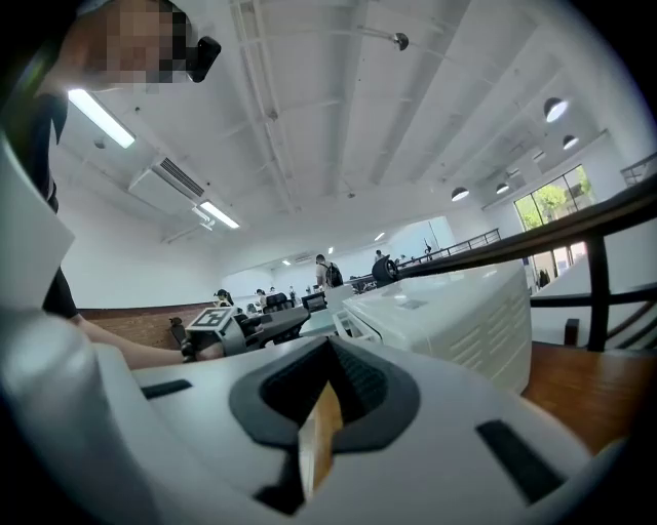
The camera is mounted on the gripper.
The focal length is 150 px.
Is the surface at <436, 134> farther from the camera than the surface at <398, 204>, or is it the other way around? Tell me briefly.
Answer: It would be the surface at <398, 204>.
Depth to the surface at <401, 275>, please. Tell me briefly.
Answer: Roughly 0.94 m.
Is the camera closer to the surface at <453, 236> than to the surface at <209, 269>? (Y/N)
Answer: N
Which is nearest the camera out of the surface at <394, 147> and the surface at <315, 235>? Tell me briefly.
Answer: Closer: the surface at <394, 147>
